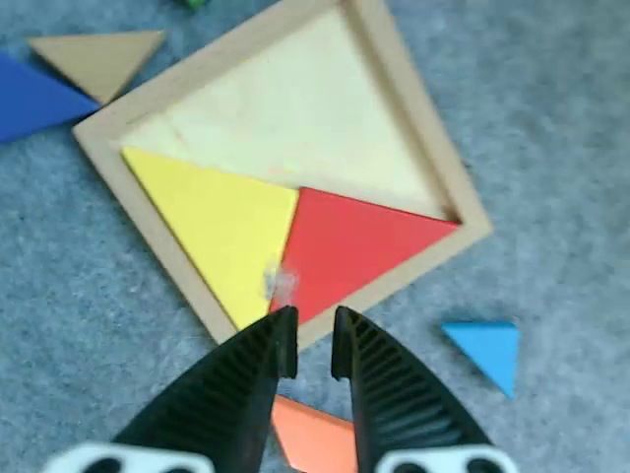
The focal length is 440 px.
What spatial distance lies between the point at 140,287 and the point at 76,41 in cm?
9.2

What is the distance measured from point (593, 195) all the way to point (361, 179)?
10.4 centimetres

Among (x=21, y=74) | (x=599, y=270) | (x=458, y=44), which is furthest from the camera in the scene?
(x=599, y=270)

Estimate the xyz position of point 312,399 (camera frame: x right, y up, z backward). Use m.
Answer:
(-0.006, -0.071, -0.196)

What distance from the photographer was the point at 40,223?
0.560 ft

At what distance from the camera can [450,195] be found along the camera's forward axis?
0.181 meters

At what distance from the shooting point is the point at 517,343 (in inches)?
7.99

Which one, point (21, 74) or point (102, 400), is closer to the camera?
point (21, 74)

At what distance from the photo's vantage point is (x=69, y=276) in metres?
0.175

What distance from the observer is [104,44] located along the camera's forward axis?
6.13 inches

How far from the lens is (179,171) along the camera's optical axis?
0.166m

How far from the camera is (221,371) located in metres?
0.095

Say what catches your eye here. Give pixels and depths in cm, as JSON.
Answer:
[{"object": "yellow triangle", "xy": [221, 223], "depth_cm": 17.1}, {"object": "red triangle", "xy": [360, 241], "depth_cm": 17.9}, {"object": "light blue triangle", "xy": [488, 349], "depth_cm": 19.3}]

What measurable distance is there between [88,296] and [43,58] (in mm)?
90

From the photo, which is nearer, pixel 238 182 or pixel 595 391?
pixel 238 182

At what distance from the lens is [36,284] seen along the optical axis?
0.175m

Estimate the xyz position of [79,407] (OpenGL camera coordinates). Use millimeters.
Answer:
(-102, -71, -184)

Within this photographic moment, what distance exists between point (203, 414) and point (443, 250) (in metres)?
0.125
